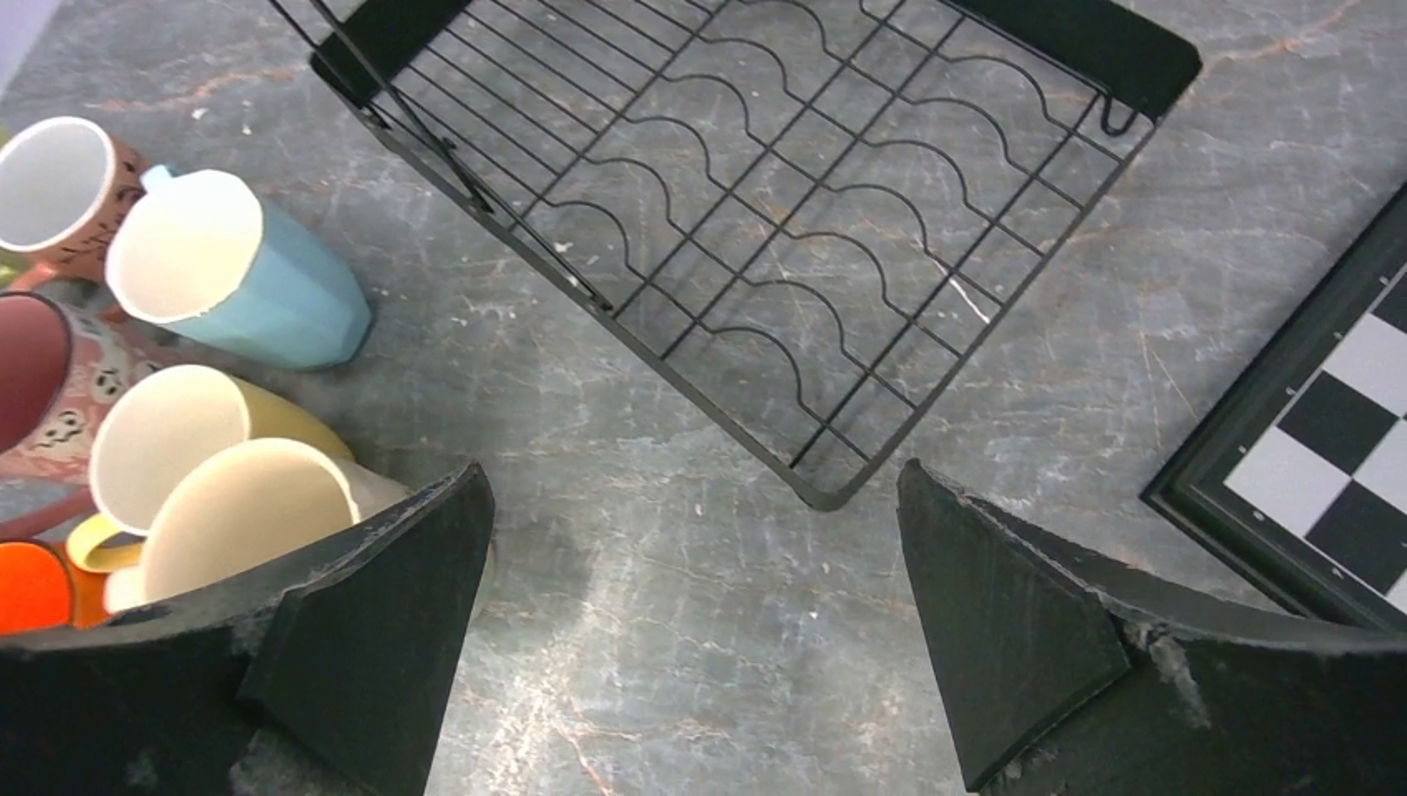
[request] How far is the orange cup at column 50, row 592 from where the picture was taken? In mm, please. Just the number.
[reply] 334
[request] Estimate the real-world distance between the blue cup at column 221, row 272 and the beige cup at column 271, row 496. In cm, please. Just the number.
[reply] 12
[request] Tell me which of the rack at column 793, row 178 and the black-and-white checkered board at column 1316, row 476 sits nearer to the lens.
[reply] black-and-white checkered board
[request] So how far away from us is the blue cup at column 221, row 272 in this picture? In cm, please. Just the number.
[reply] 34
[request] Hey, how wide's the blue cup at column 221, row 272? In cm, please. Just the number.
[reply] 8
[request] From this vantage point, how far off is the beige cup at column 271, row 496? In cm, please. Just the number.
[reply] 30
